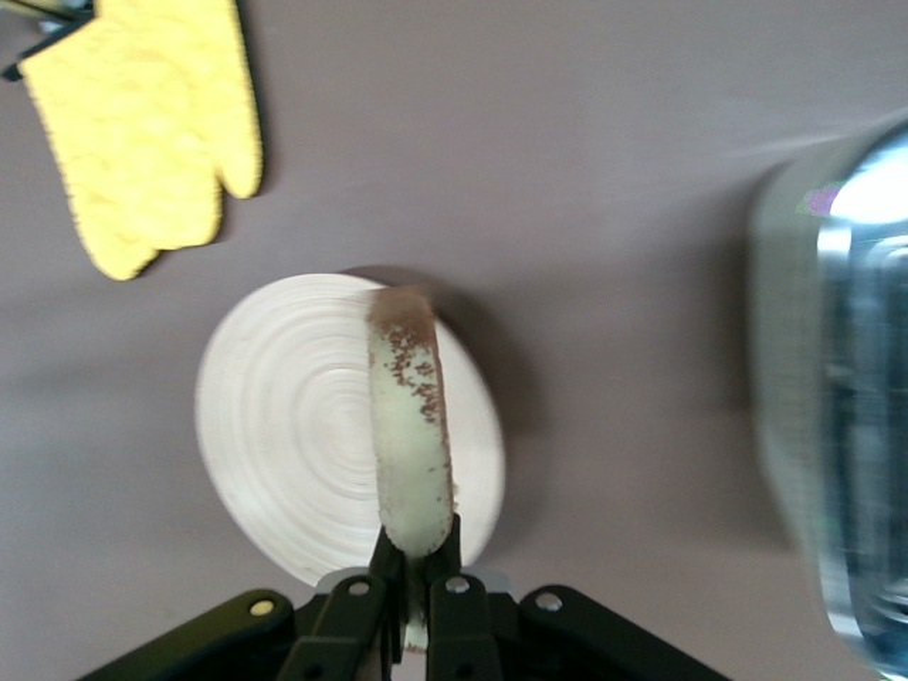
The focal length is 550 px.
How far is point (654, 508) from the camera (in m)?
0.441
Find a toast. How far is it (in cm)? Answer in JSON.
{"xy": [407, 433], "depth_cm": 13.5}
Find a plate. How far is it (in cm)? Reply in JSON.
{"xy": [298, 427], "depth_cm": 51.9}
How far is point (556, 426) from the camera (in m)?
0.454
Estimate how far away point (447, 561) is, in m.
0.132
